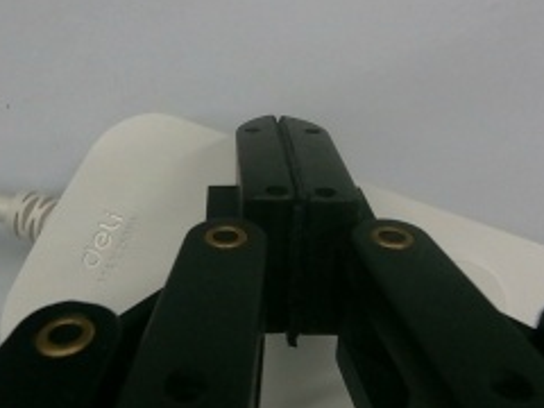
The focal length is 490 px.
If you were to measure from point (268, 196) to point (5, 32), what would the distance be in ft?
0.455

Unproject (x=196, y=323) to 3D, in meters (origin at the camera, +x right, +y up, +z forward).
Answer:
(-0.009, -0.015, 0.060)

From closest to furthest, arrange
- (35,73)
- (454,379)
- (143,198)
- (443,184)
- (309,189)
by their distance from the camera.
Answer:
(454,379)
(309,189)
(143,198)
(443,184)
(35,73)

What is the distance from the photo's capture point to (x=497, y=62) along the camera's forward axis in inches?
6.05

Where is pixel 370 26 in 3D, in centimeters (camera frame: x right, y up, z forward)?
(3.2, 5.8, 16.1)

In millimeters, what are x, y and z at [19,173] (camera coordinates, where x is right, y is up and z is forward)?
(-79, 10, 148)

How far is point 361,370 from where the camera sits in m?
0.079

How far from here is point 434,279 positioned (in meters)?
0.070

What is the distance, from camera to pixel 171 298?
0.212 ft

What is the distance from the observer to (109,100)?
15.6 cm

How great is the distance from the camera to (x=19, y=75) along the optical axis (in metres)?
0.161

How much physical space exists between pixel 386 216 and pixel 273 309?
0.107 ft

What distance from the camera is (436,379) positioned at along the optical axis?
5.6cm

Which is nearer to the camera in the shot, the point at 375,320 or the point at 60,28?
the point at 375,320

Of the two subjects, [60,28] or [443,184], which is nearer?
[443,184]

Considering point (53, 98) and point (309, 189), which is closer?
point (309, 189)

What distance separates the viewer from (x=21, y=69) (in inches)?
6.38

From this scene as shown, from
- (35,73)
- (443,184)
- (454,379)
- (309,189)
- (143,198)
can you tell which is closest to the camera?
(454,379)

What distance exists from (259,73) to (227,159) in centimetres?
5.4

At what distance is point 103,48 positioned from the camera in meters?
0.163

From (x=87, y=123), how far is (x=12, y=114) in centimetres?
2.7

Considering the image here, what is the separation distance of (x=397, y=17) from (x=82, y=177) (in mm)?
112

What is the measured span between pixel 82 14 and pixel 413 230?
0.144m
